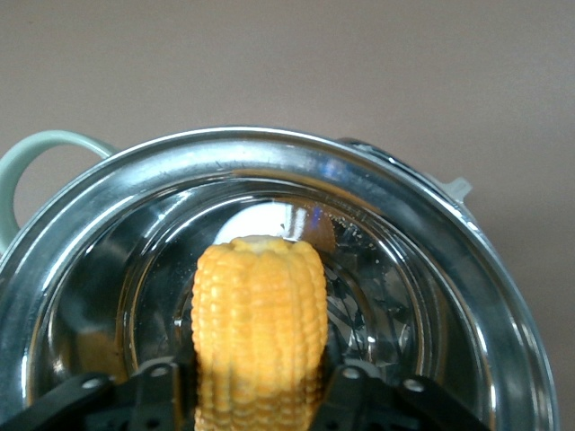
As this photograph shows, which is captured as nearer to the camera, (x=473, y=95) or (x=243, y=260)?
(x=243, y=260)

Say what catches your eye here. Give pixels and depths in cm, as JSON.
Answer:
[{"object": "corn", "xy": [259, 306], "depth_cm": 12.3}]

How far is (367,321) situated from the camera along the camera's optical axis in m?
0.183

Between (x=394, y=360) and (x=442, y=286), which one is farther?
(x=394, y=360)

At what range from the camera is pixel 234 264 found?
0.126m

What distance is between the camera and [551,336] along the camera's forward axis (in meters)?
0.251

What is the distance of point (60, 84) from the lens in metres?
0.286

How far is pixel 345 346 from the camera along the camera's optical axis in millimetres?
187

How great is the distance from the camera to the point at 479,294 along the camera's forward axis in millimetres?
130

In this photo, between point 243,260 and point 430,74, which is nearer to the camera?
point 243,260

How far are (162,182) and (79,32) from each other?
0.766 feet

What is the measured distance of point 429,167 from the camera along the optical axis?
0.839 feet

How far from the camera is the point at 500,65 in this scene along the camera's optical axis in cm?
24.7

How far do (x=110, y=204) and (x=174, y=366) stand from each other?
0.224 ft

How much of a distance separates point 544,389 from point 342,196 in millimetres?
102

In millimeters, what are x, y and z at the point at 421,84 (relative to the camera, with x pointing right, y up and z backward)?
(97, 97, -254)

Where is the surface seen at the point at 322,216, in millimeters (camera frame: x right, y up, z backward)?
(15, 0, -166)

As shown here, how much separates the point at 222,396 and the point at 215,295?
3.6cm
